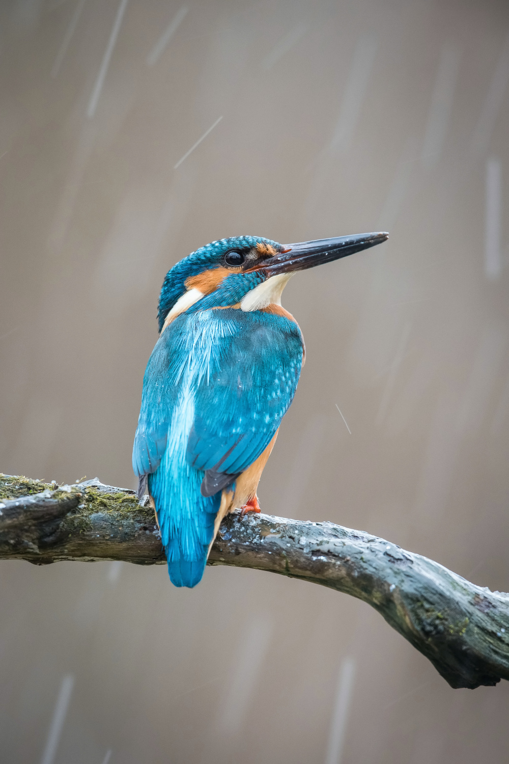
The span of the common kingfisher from edge to edge is 47 millimetres.
The photo places the common kingfisher at a depth of 261 millimetres.
